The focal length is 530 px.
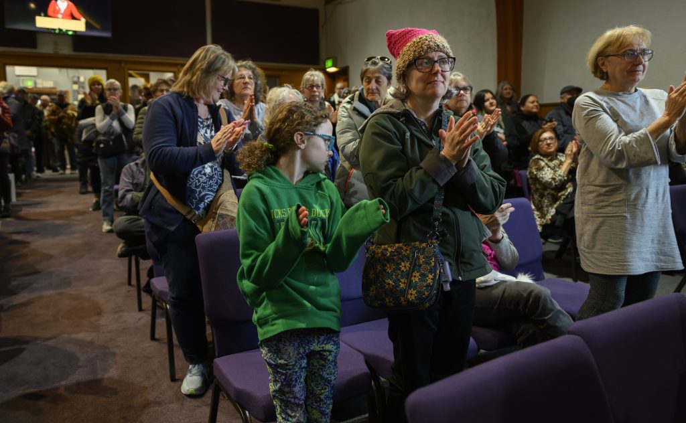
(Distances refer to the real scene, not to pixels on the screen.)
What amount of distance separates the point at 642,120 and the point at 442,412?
169 centimetres

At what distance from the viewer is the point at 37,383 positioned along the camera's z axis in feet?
8.52

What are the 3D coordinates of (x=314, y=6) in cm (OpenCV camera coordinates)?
(-71, -511, 1328)

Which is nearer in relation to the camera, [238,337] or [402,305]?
[402,305]

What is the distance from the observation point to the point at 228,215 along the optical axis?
2.34 metres

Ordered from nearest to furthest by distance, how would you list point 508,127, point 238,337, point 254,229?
1. point 254,229
2. point 238,337
3. point 508,127

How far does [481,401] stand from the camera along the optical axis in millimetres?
906

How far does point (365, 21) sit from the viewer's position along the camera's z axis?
11586mm

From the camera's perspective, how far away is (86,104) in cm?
721

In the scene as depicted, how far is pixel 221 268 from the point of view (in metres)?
2.01

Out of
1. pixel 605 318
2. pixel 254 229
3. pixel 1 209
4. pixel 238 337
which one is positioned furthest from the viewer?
pixel 1 209

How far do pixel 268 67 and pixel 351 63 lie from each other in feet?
6.96

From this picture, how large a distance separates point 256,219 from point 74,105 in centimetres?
1223

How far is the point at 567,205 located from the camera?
432 cm

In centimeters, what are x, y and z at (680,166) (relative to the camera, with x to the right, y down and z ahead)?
(211, -28, 334)

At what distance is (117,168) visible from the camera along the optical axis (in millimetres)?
6141

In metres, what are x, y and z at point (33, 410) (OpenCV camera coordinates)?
(-1.35, 0.87, 2.33)

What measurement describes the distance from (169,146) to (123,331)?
1.57 metres

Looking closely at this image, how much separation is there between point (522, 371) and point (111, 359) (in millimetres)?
2506

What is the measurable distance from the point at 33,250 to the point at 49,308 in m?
1.92

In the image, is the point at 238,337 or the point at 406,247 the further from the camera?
the point at 238,337

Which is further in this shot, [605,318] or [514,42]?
[514,42]

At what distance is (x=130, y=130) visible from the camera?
606cm
